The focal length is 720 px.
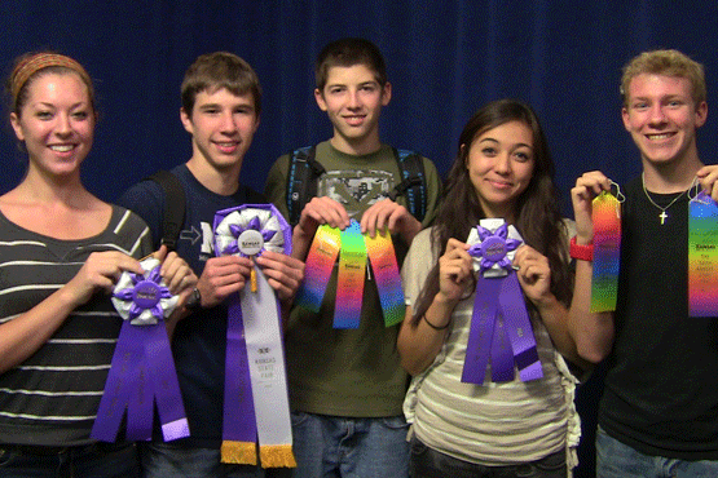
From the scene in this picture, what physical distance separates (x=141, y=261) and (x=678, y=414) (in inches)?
45.0

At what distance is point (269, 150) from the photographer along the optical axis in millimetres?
3012

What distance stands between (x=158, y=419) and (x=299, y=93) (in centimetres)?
167

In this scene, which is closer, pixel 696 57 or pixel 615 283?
pixel 615 283

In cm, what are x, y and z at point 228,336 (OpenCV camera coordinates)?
(-29, 22, 161)

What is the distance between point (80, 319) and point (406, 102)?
150 centimetres

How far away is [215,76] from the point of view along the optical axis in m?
1.72

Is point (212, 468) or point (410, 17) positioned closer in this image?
point (212, 468)

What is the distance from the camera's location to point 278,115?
2.99m

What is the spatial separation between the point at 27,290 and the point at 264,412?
0.58 meters

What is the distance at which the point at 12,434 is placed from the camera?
1.33 m

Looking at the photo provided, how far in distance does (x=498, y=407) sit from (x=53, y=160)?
1.05 metres

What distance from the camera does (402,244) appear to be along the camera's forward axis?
1834 millimetres

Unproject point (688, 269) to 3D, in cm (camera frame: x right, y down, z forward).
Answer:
(68, 6, 148)

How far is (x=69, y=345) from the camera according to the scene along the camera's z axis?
4.55ft

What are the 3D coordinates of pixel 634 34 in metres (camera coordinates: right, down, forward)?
(0.79, -0.59, 2.06)

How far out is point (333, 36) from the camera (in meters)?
2.79

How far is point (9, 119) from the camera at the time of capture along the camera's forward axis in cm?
151

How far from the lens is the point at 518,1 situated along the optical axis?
7.48 feet

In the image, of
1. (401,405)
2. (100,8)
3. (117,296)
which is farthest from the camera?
(100,8)

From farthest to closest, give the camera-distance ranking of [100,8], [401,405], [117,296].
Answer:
[100,8] > [401,405] > [117,296]

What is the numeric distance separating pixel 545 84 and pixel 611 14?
0.27m

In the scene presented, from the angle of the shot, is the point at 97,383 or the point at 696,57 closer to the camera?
the point at 97,383
